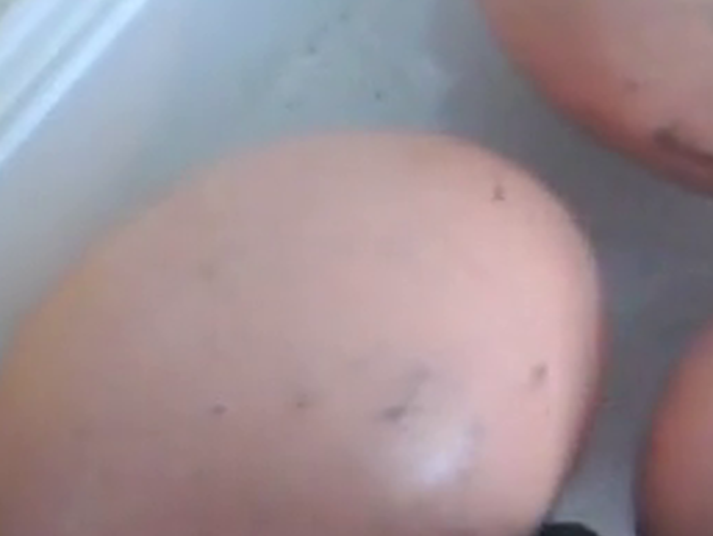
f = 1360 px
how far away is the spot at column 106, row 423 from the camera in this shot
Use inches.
Roughly 3.9 inches from the viewpoint.
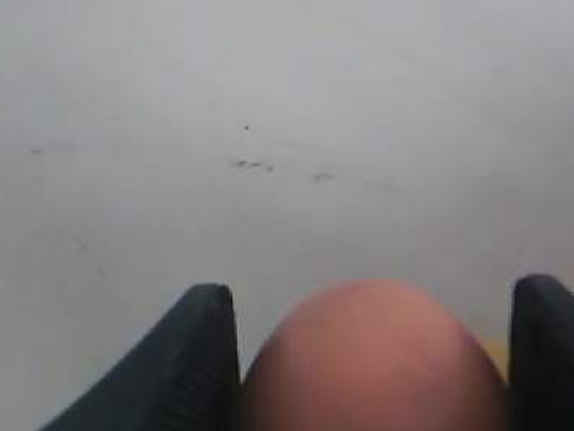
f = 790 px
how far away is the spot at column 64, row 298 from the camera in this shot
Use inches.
Roughly 9.7 inches from the viewpoint.
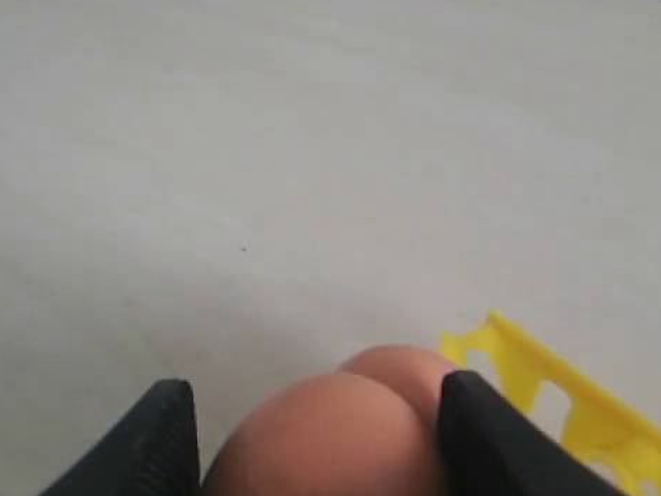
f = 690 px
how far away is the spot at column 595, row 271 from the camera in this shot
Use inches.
Roughly 9.5 inches from the viewpoint.
